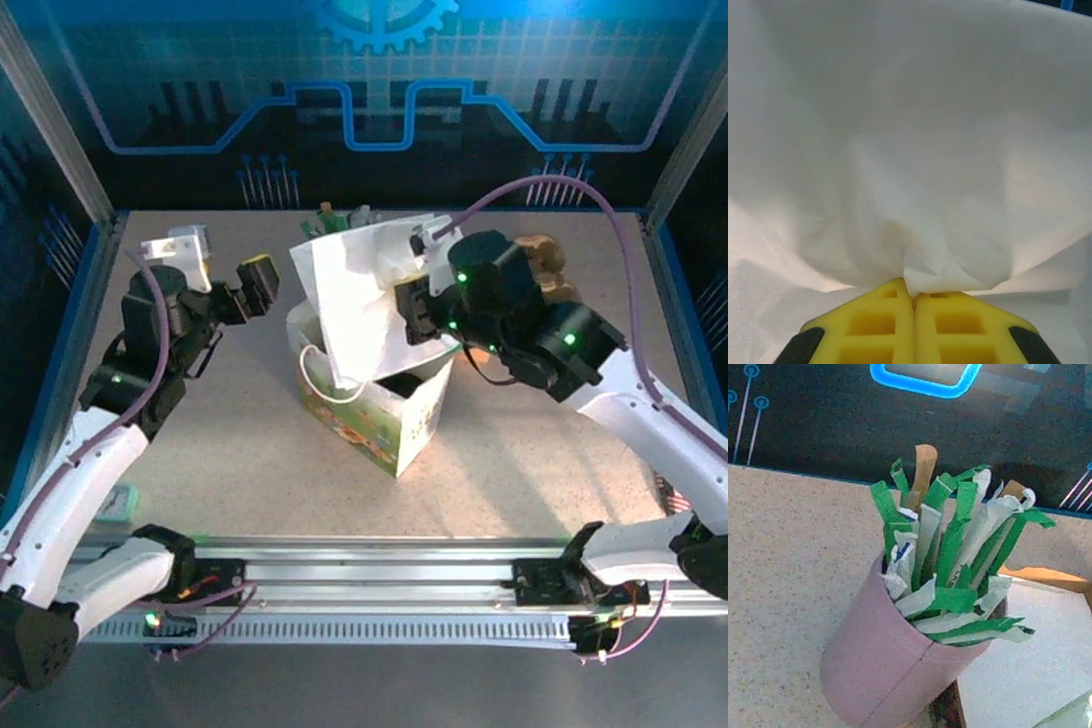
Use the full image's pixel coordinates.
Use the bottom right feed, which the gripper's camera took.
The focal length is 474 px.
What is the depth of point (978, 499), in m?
0.34
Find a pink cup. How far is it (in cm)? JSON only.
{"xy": [886, 664], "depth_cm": 33.9}
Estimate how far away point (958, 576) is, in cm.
34.1
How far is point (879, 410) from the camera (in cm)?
59.0
